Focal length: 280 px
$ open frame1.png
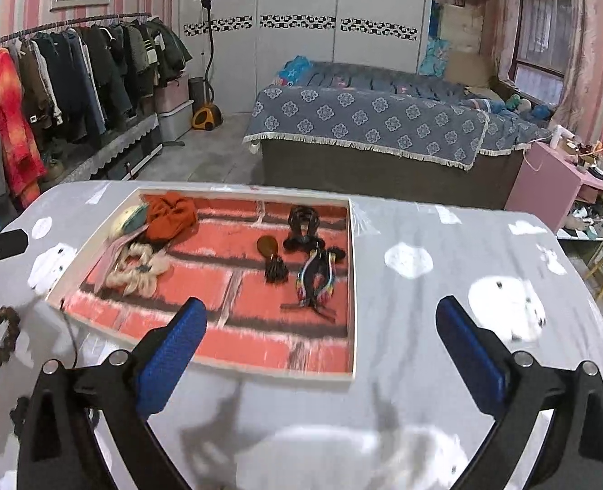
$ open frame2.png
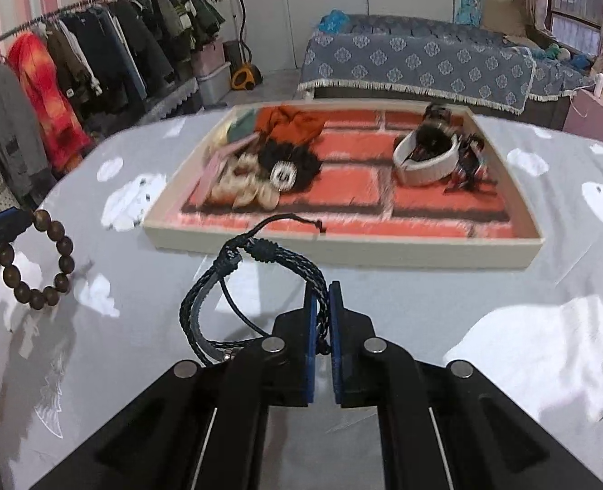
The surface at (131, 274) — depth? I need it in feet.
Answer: 0.8
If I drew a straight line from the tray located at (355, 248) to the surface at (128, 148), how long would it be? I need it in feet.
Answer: 1.5
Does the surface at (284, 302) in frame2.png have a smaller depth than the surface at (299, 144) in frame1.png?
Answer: Yep.
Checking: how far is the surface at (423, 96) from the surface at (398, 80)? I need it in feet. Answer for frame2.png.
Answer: 0.5
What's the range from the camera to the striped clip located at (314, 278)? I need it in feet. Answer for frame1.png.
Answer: 0.9
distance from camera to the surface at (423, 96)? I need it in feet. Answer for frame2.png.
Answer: 4.1
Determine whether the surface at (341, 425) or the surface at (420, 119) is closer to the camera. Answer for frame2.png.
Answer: surface at (341, 425)
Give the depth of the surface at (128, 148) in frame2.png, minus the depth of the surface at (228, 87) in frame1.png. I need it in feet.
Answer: -8.6
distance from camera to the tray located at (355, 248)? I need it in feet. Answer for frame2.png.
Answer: 0.6
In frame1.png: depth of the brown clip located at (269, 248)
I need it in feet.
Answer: 1.1
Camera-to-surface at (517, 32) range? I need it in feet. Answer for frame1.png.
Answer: 5.5
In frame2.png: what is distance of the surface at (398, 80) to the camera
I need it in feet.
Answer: 3.9
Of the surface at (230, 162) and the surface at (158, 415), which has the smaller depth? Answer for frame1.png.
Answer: surface at (158, 415)
